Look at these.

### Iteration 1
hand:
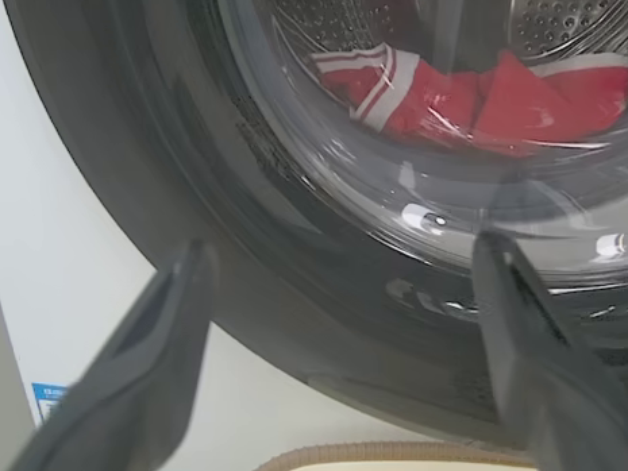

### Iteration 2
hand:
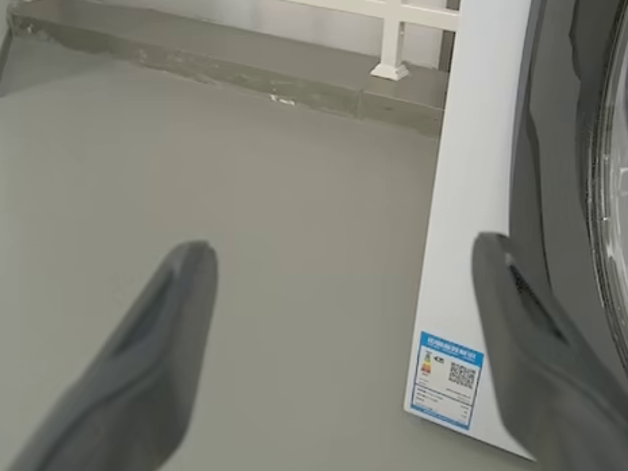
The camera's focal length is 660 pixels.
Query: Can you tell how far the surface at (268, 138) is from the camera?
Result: 1.24 meters
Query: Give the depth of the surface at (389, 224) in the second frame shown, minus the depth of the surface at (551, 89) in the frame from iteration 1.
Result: 0.63 meters
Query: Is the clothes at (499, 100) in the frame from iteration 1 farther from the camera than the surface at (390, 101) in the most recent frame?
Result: No
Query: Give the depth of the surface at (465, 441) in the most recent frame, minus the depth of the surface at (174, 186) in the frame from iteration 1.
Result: 0.37 meters
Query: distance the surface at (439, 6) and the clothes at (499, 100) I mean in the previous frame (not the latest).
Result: 0.07 meters
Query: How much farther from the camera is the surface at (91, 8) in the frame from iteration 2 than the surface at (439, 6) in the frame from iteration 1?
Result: 1.15 meters
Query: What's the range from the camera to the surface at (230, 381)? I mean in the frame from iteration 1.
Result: 0.48 meters
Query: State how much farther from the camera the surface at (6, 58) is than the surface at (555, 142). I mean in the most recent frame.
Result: 1.01 meters
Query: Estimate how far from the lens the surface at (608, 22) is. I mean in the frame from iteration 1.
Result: 0.37 meters
